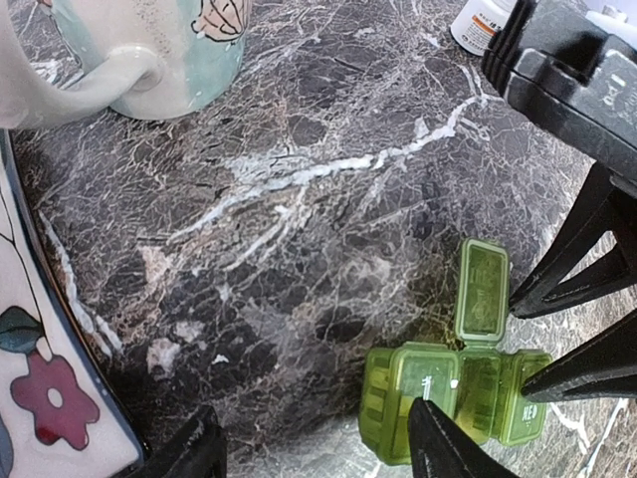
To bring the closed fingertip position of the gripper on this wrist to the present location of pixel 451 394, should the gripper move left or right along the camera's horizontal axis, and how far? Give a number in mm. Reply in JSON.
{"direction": "right", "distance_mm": 46}

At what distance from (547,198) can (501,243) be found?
0.181 ft

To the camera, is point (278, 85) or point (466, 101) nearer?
point (278, 85)

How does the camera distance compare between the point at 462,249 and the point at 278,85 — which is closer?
the point at 462,249

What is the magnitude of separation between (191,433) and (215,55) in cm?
12.2

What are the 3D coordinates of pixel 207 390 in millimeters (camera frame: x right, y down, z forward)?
(-38, 56, 116)

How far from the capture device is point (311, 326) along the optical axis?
0.422ft

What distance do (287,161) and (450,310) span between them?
0.316ft

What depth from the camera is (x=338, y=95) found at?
0.509 feet

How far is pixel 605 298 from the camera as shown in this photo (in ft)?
0.54

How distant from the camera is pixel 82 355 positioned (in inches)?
3.66

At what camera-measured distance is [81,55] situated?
0.09 m

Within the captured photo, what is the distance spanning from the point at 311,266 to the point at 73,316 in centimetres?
9.3

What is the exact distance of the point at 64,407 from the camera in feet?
0.30

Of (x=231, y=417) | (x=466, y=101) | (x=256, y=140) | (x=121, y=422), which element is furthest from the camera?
(x=466, y=101)

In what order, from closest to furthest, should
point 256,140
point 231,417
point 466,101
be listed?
point 231,417 < point 256,140 < point 466,101

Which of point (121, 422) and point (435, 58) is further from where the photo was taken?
point (435, 58)

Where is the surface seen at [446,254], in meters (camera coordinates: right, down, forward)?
(0.062, 0.006, 0.147)

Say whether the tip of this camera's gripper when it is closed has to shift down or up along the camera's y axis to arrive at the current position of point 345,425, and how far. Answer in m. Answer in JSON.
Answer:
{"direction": "down", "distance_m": 0.019}

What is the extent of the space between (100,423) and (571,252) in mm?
187

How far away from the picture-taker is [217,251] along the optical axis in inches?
5.05

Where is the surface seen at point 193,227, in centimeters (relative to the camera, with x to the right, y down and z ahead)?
(-4.5, -0.5, 12.8)

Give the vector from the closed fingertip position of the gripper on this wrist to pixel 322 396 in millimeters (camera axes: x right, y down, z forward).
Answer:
(3, 6, 31)

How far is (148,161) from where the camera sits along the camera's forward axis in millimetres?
130

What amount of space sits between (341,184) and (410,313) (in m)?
0.06

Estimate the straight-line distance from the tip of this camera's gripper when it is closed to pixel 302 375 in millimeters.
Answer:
32

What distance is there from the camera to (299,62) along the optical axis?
0.510ft
